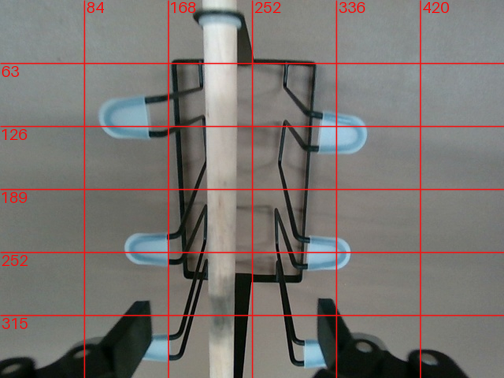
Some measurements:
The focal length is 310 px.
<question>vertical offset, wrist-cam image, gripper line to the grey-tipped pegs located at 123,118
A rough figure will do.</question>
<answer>Up: 10 cm.</answer>
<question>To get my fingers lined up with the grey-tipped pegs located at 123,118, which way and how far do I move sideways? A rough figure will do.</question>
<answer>Left: 5 cm.</answer>
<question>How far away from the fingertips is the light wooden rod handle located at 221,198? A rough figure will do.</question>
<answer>7 cm.</answer>
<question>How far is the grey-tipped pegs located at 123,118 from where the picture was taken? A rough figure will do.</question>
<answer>15 cm.</answer>
